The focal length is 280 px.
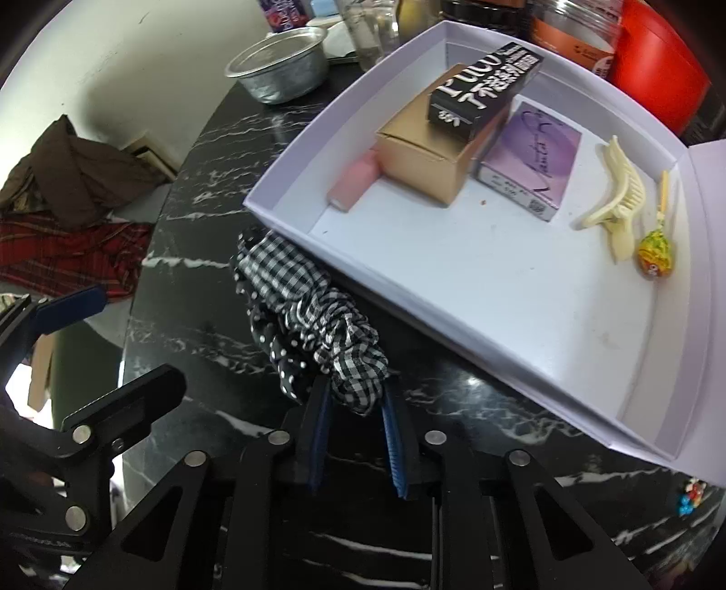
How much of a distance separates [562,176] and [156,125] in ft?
2.639

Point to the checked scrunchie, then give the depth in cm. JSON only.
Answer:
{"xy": [313, 317], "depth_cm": 11.4}

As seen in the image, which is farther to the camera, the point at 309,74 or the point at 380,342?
the point at 309,74

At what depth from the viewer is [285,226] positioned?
97 millimetres

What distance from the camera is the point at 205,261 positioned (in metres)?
0.175

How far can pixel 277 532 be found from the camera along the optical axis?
0.044 m

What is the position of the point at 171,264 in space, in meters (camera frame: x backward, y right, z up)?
(-0.184, -0.147, 0.035)

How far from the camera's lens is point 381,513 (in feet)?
0.385

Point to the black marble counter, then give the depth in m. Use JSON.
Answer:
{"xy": [190, 326], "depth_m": 0.166}

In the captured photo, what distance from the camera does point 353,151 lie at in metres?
0.143

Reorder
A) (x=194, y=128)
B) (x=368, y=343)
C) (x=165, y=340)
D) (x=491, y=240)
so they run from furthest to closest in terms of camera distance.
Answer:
(x=194, y=128) → (x=165, y=340) → (x=491, y=240) → (x=368, y=343)

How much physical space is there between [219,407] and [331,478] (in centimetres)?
7.9

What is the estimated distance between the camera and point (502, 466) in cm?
6.4

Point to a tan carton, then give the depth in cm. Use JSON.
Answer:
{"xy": [423, 150], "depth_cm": 11.2}

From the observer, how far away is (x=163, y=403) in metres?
0.080

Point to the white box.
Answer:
(290, 217)

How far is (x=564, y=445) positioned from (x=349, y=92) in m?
0.215

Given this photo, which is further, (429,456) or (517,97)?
(517,97)

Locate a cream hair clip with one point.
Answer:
[621, 199]

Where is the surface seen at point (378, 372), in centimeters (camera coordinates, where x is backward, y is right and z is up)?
(-10.7, 0.8, -2.5)

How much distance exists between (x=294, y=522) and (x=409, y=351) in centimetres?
12.0

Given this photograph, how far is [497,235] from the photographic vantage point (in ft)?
0.437

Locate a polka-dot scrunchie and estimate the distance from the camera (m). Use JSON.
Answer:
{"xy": [282, 363], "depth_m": 0.117}
